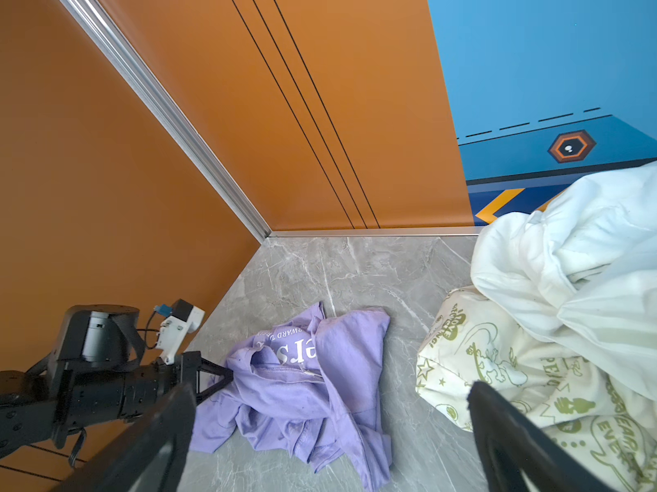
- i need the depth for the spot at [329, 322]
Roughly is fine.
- Maybe 46cm.
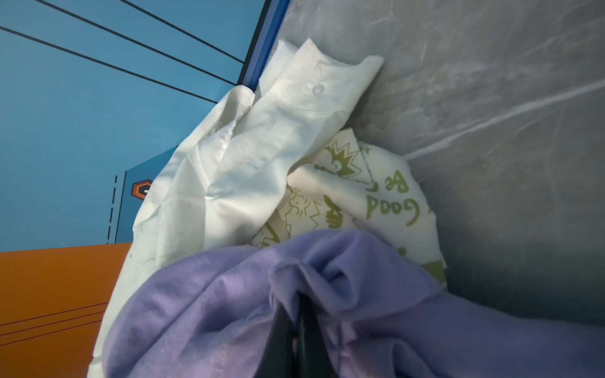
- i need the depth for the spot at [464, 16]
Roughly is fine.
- Maybe 14cm.
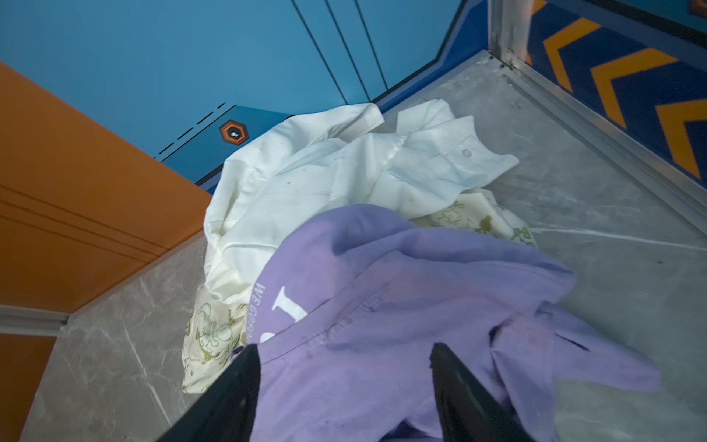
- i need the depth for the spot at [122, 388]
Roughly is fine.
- Maybe 44cm.
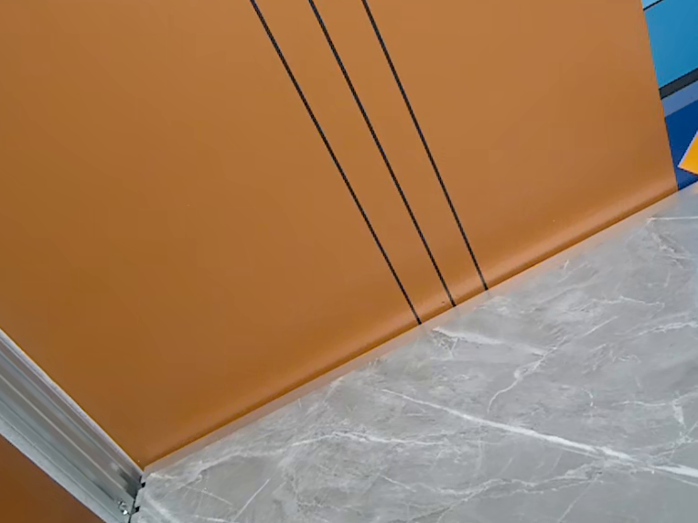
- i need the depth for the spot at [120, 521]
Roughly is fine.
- Maybe 62cm.
